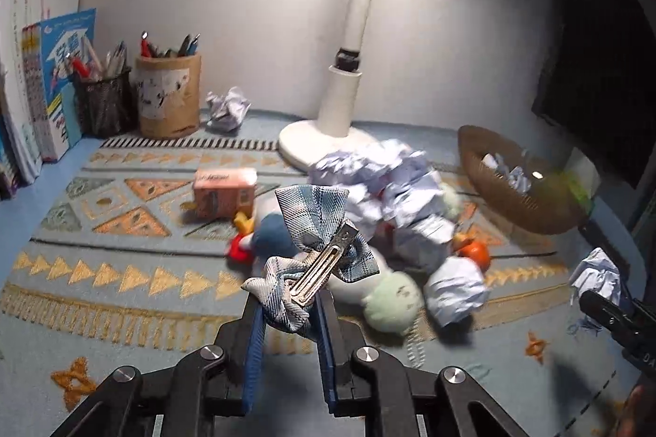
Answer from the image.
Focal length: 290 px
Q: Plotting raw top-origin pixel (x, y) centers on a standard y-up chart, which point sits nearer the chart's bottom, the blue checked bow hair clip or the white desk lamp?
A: the white desk lamp
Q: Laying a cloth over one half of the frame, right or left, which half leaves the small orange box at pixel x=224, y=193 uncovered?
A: right
